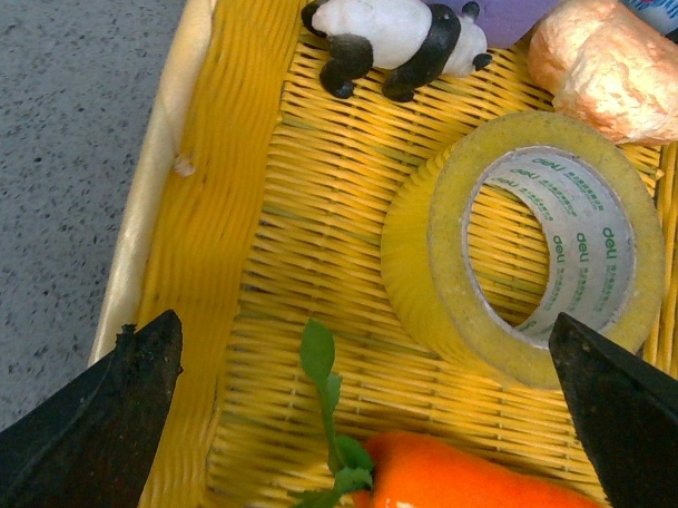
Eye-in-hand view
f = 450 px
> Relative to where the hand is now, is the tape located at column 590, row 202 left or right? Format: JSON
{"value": "right"}
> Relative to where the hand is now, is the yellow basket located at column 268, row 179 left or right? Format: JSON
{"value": "left"}
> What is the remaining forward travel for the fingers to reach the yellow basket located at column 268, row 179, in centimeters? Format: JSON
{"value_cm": 11.2}
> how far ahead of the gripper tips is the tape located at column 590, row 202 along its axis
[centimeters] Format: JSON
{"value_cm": 10.1}
